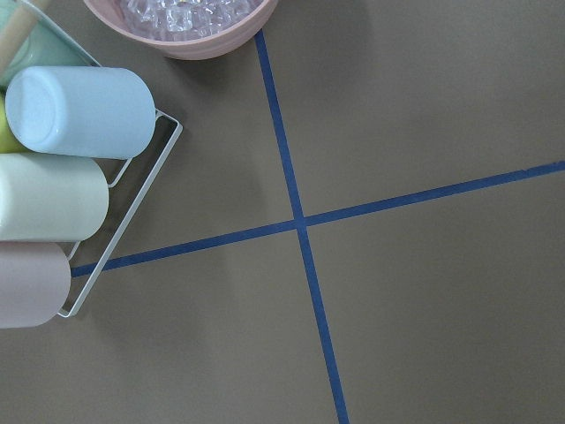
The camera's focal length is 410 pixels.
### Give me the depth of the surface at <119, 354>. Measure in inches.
16.3 inches

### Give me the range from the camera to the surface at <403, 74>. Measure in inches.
16.8 inches

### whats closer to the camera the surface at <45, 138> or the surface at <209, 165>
the surface at <45, 138>

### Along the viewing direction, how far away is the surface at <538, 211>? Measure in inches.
16.1 inches

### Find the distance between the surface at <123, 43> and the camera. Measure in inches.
17.4 inches

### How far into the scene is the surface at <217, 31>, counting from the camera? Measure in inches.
14.7 inches

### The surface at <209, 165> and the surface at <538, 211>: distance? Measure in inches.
13.2 inches

